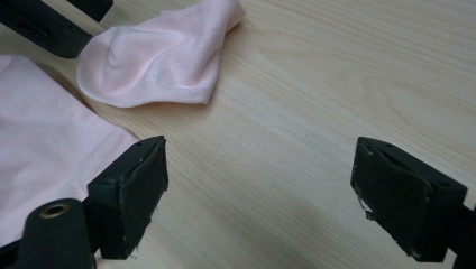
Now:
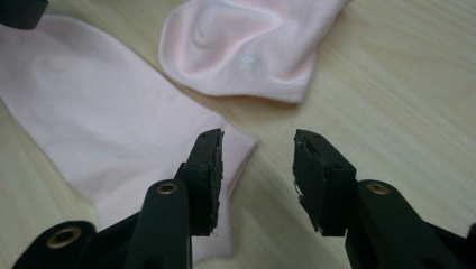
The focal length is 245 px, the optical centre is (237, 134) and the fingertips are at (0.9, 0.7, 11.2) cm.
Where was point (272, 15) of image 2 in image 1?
[176, 33]
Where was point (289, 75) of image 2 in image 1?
[194, 81]
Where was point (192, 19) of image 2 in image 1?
[107, 46]
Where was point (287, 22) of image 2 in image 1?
[188, 38]
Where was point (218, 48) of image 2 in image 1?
[131, 67]
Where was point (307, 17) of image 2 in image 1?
[200, 31]
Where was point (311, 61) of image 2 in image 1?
[213, 67]
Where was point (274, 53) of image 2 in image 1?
[177, 64]
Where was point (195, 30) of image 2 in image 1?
[109, 54]
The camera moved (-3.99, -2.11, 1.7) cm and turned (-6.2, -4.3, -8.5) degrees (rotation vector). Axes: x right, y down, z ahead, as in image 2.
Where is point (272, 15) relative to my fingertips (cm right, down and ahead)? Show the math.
Same point in image 1: (176, 33)
Lens distortion: small
Without the rotation = (176, 33) rotated by (6.2, 4.3, 8.5) degrees = (211, -5)
Shift in x = 211 - 272 = -61 px
Pixels from centre = 211 - 237 = -26 px
Depth = (focal length · move right - pixels from centre · move ahead) / shift = (245 · (-3.99) - (-26) · 1.7) / (-61) = (-977.55 - (-44.2)) / (-61) = -933.35 / (-61) = 15.3 cm
Right of the camera = (x - centre x) · depth / focal length = (272 - 237) · 15.3 / 245 = 2.2 cm
Down from the camera = (y - centre y) · depth / focal length = (15 - 134) · 15.3 / 245 = -7.4 cm
Offset = (right, down, depth) - fingertips = (2.2, -7.4, 15.3) - (0.9, 0.7, 11.2) = (1.3, -8.1, 4.1) cm
Between the fingers? no
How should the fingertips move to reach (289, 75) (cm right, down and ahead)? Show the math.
Same point in image 1: (194, 81)
Lens distortion: small
Without the rotation = (194, 81) rotated by (6.2, 4.3, 8.5) degrees = (222, 49)
Shift in x = 222 - 289 = -67 px
Pixels from centre = 222 - 237 = -15 px
Depth = (focal length · move right - pixels from centre · move ahead) / shift = (245 · (-3.99) - (-15) · 1.7) / (-67) = (-977.55 - (-25.5)) / (-67) = -952.05 / (-67) = 14.2 cm
Right of the camera = (x - centre x) · depth / focal length = (289 - 237) · 14.2 / 245 = 3.0 cm
Down from the camera = (y - centre y) · depth / focal length = (75 - 134) · 14.2 / 245 = -3.4 cm
Offset = (right, down, depth) - fingertips = (3.0, -3.4, 14.2) - (0.9, 0.7, 11.2) = (2.1, -4.1, 3.0) cm
Between the fingers? no
